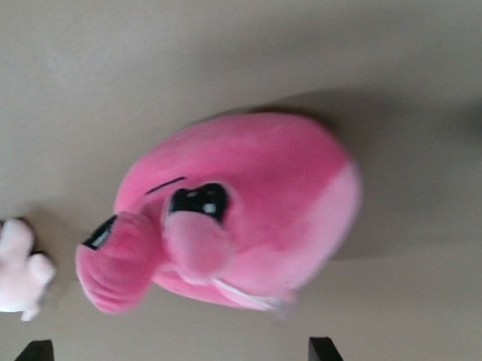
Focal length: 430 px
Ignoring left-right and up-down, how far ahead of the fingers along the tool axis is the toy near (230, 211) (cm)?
7.1 centimetres or so.
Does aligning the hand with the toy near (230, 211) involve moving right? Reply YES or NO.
YES
